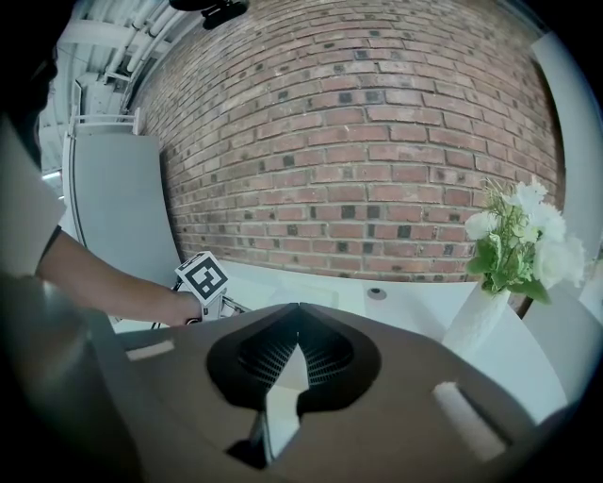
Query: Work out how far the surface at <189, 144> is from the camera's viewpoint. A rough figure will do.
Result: approx. 529 mm
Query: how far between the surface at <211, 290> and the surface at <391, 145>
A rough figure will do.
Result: approx. 534 mm
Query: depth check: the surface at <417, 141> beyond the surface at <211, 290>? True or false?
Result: true
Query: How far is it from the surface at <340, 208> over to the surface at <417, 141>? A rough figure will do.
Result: approx. 309 mm
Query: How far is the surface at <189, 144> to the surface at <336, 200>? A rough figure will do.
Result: approx. 765 mm
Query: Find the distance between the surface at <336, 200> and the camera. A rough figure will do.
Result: approx. 422 mm
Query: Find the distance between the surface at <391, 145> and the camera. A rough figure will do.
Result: approx. 319 mm
